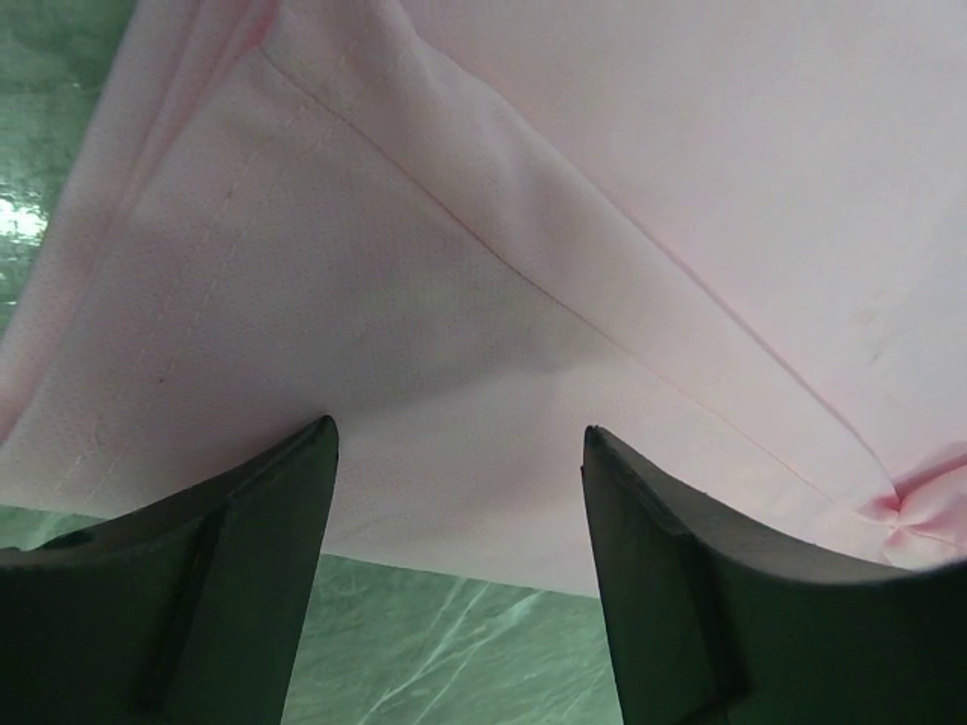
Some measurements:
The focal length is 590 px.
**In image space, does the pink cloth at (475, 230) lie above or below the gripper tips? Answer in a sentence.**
The pink cloth at (475, 230) appears above the gripper tips in the photo.

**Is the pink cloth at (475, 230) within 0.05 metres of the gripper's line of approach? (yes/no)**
yes

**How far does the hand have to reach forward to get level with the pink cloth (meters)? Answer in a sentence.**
The approach depth from the fingertips to the pink cloth is about 0.032 metres.

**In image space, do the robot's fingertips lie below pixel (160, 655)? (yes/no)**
No.

